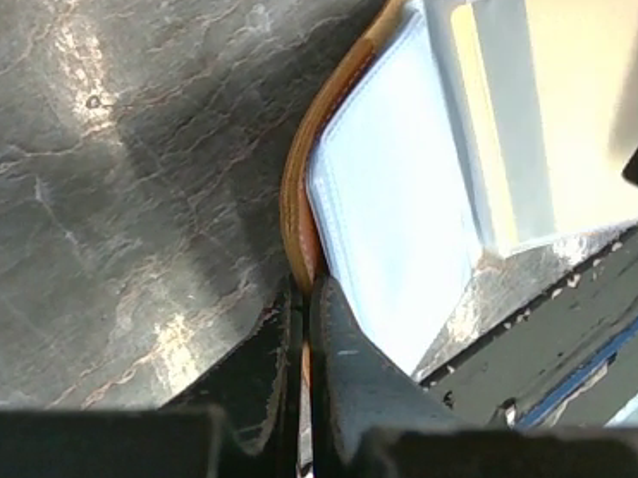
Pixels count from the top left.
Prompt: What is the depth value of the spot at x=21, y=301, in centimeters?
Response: About 13.8 cm

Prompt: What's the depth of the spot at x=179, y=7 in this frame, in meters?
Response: About 0.135 m

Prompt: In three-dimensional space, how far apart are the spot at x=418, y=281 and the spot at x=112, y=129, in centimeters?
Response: About 8.8 cm

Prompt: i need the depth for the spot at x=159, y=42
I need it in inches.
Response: About 5.3 in

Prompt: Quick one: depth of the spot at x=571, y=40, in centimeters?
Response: About 16.9 cm

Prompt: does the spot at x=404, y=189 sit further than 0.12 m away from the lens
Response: Yes

